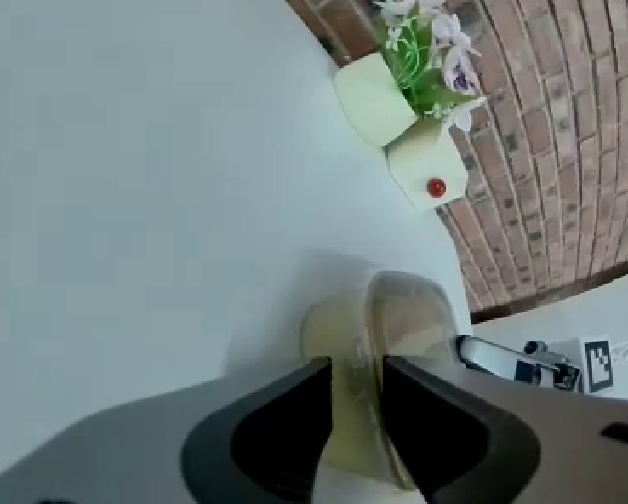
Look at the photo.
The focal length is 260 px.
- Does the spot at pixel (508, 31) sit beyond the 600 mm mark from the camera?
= No.
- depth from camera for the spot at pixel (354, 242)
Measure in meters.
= 0.225
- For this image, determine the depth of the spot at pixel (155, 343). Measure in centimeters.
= 9.4
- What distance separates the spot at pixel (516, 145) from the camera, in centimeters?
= 40.8
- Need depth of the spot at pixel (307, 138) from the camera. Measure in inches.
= 8.7
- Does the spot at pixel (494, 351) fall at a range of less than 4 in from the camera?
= No.
